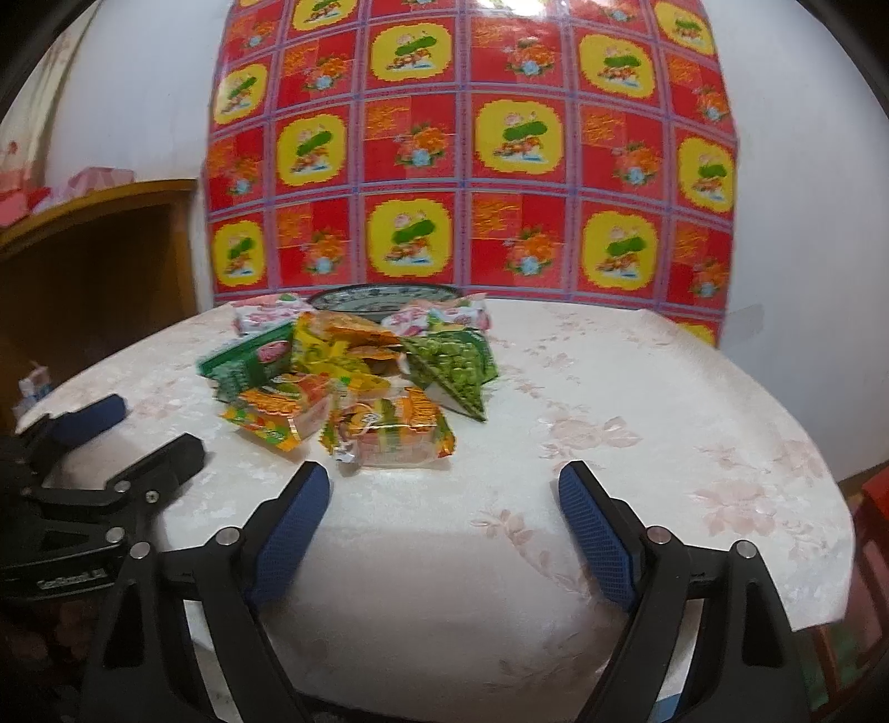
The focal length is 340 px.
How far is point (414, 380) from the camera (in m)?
0.186
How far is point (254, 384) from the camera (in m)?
0.150
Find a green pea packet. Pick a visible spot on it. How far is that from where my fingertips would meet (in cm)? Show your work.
Where the fingertips would meet: at (448, 467), depth ~ 12.9 cm
Green pea packet: at (449, 365), depth ~ 17.0 cm
Ahead = object depth - fingertip depth = 17.0 - 12.9 = 4.1 cm
Right of the fingertips ~ 0.1 cm
Down from the fingertips ~ -4.0 cm
Straight-line distance = sqrt(ahead**2 + right**2 + down**2) = sqrt(4.1**2 + 0.1**2 + (-4.0)**2) = 5.7 cm
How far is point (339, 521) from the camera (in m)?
0.107
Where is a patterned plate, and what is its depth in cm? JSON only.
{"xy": [371, 302], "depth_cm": 40.5}
